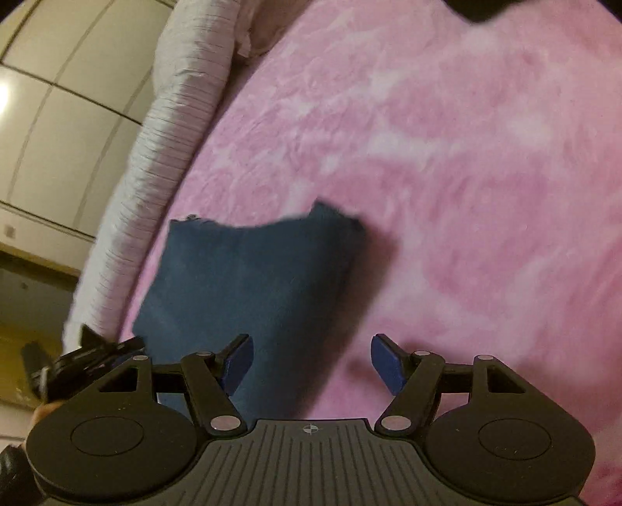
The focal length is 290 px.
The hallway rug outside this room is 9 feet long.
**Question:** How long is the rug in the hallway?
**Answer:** 9 feet

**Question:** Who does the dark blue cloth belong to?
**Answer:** I can't tell from the photo who owns it.

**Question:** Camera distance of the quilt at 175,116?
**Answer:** 48.2 centimeters

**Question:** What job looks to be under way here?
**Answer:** It looks like a piece of cloth is being folded or handled with grippers.

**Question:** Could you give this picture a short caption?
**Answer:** Grippers at work over soft fabrics

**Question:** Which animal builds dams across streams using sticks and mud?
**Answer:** The beaver

